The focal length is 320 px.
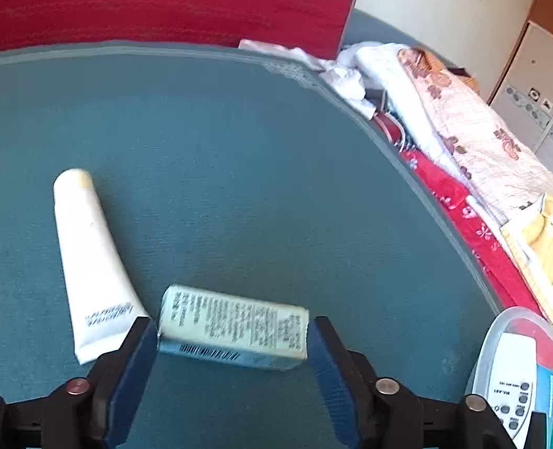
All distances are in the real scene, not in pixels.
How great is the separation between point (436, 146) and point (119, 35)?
1311mm

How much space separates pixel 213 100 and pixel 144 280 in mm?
224

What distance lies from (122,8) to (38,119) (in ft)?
2.930

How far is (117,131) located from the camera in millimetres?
223

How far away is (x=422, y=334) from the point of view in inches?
7.80

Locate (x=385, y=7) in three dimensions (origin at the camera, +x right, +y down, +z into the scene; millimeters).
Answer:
(750, -1368, 1604)

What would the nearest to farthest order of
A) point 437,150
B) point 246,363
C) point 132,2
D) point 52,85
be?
1. point 246,363
2. point 52,85
3. point 132,2
4. point 437,150

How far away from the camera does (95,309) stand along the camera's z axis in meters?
0.120

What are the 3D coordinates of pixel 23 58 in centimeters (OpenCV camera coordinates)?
(-30.0, -21.6, 26.3)

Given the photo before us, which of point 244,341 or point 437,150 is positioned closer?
point 244,341

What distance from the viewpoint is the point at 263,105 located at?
1.108ft

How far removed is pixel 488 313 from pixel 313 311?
197 mm

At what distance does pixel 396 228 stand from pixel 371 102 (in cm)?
78.7

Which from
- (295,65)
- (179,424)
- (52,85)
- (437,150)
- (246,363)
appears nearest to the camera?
(179,424)

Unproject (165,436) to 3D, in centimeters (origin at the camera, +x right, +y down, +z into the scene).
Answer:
(-4.3, 8.8, 10.6)

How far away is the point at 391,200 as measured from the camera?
29.9 cm

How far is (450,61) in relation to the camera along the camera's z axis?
2264 millimetres

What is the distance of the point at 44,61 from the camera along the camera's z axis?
0.270 meters

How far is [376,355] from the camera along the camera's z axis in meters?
0.173

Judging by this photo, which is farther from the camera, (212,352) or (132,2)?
(132,2)

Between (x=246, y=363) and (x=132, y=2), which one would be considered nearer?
(x=246, y=363)

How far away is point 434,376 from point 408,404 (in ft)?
0.465

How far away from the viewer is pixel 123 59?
32.0 cm
